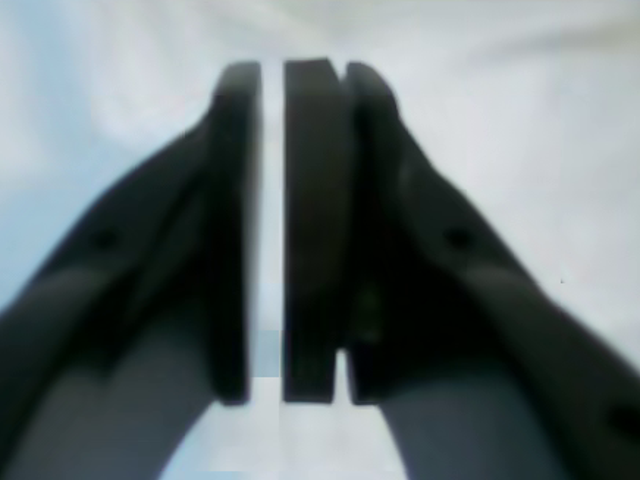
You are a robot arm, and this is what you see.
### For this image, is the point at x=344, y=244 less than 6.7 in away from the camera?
Yes

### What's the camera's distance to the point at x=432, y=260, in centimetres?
8.3 cm

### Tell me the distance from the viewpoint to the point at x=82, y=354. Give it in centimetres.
7.2 cm

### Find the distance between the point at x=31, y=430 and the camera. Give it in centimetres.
6.3 cm

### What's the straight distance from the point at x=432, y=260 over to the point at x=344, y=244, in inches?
0.6 in

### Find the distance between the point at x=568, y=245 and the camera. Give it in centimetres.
15.6 cm

